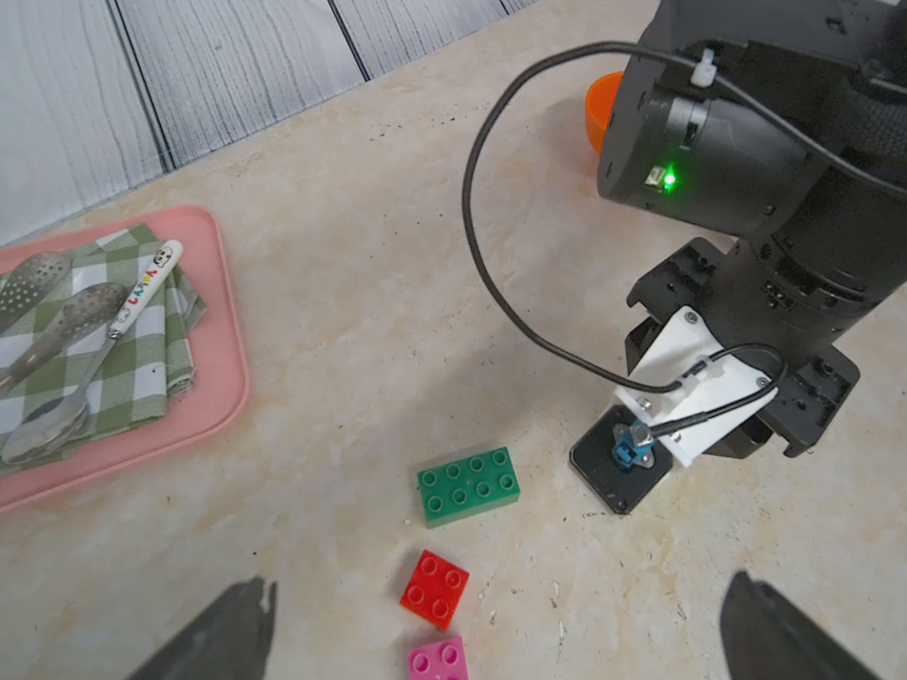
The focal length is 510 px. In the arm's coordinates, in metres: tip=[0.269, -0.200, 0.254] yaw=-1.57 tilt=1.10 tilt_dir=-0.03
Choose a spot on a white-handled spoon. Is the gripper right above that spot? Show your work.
White-handled spoon: pixel (61, 417)
Where the gripper would land: (461, 668)
Error right in the image: about -0.264 m
Error up in the image: about 0.128 m
Image right, in the arm's axes = (cos(yaw), sin(yaw)) = (cos(-1.57), sin(-1.57)) = (0.001, -1.000)
Image up, in the arm's axes = (-sin(yaw), cos(yaw)) = (1.000, 0.001)
Move = error right * image right + error up * image up = -0.264 * (0.001, -1.000) + 0.128 * (1.000, 0.001) = (0.128, 0.264) m
Goal = tip + move = (0.269, -0.200) + (0.128, 0.264) = (0.397, 0.064) m
Distance to move = sqrt(0.128^2 + 0.264^2) = 0.293 m
Lined up (within 0.02 m)? 0.293 >= 0.02, so no
